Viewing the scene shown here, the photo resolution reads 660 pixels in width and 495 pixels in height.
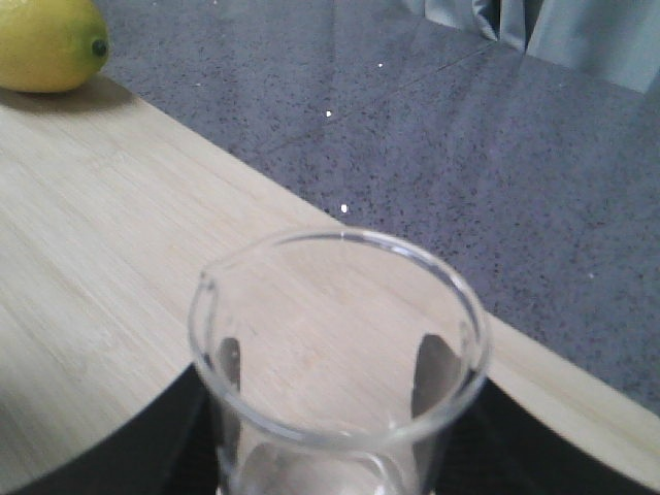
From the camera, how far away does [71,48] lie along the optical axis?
24.6 centimetres

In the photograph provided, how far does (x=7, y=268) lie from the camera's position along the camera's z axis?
18.0 cm

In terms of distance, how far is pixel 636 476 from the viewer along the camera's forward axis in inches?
5.49

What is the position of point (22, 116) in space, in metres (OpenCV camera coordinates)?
(-0.157, -0.061, 0.257)

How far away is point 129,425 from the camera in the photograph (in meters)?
0.079

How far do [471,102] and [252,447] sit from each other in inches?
13.22

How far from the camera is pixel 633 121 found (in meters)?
0.365

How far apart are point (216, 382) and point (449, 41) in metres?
0.438

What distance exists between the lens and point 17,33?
23.4 cm

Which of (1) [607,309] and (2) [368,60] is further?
(2) [368,60]

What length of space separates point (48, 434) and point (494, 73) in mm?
390

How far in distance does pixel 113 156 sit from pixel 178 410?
188mm

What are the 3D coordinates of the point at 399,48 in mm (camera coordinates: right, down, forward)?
(56, -160, 433)

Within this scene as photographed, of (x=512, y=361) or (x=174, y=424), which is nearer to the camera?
(x=174, y=424)

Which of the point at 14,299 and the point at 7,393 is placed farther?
the point at 14,299

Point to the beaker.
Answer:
[335, 351]

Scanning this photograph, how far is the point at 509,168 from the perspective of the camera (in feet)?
0.982

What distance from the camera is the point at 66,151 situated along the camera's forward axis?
0.239 m
